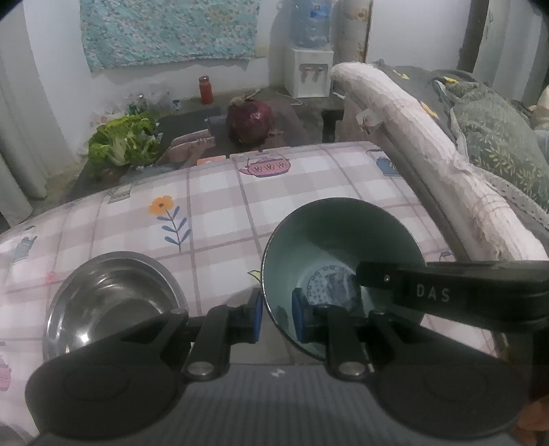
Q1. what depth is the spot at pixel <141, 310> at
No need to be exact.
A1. 9 in

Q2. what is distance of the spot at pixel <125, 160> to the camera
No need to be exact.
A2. 17 in

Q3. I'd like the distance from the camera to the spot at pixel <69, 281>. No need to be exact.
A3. 8 in

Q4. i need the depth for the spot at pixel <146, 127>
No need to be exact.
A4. 18 in

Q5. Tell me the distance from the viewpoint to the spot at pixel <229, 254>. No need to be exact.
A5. 11 in

